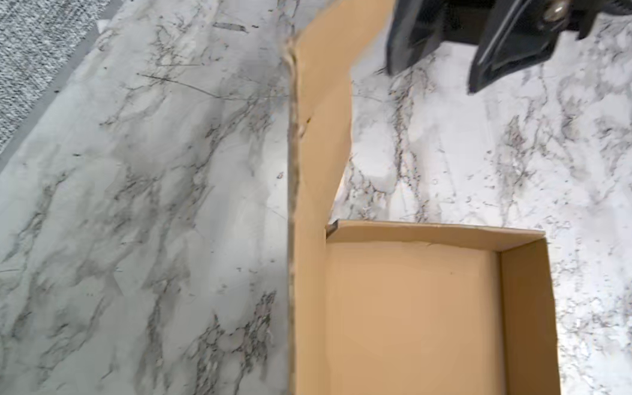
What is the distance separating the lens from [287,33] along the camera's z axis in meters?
0.478

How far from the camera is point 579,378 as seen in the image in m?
0.334

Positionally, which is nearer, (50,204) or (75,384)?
(75,384)

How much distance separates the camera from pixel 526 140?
0.429 meters

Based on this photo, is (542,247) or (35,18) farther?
(35,18)

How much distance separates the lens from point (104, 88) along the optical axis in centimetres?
43.4

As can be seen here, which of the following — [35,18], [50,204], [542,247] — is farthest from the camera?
[35,18]

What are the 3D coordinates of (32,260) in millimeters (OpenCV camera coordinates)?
(-261, 55, 346)

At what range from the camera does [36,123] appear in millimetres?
411

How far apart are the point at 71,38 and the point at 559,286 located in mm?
573

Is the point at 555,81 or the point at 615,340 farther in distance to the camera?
the point at 555,81

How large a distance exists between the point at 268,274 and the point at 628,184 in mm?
351

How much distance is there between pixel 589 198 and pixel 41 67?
58.9cm

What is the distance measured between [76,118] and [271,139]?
0.212 m

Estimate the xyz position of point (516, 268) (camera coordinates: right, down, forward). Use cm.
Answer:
(14.4, 4.9, 30.6)

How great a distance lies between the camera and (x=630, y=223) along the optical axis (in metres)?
0.396

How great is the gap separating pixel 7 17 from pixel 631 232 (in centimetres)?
63.7

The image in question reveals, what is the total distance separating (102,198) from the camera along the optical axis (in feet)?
1.235

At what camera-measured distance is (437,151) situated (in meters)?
0.418

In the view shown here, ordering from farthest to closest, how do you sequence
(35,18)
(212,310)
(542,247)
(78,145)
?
(35,18) > (78,145) > (212,310) > (542,247)

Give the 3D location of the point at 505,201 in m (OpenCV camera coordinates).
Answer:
(0.176, 0.005, 0.399)

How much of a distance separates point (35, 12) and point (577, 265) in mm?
592

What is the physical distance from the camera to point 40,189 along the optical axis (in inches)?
14.86
